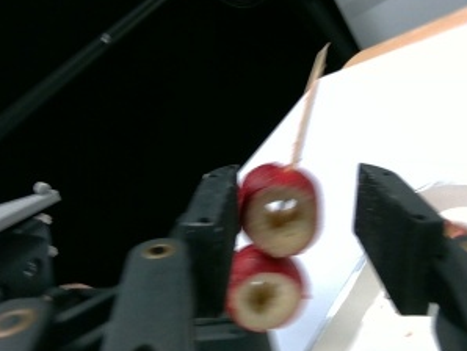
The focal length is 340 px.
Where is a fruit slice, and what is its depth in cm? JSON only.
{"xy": [278, 190], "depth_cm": 8.5}
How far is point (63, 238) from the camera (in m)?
1.122
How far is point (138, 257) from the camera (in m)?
0.066
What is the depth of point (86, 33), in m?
1.132
